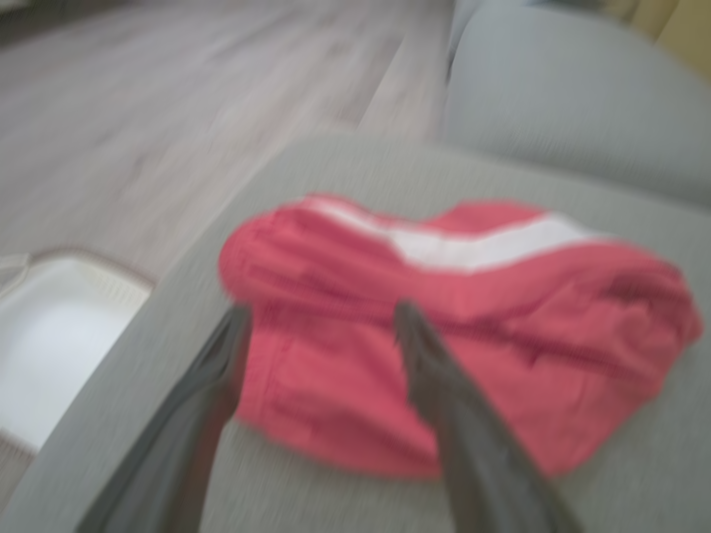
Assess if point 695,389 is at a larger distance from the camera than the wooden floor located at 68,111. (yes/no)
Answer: no
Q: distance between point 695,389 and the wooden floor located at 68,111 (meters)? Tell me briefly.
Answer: Point 695,389 and the wooden floor located at 68,111 sit about 1.487m from each other.
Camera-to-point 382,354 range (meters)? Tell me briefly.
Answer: Point 382,354 appears at a camera distance of 0.179m.
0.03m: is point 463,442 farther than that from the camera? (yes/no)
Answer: yes
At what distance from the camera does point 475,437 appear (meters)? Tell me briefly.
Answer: From where the picture was taken, point 475,437 is about 0.065m away.
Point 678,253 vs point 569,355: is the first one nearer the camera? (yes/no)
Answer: no
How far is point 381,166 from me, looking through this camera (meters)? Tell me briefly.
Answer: The depth of point 381,166 is 0.353m.
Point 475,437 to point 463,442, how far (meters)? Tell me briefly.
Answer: Taking depth into account, point 475,437 and point 463,442 are 0.002m apart.
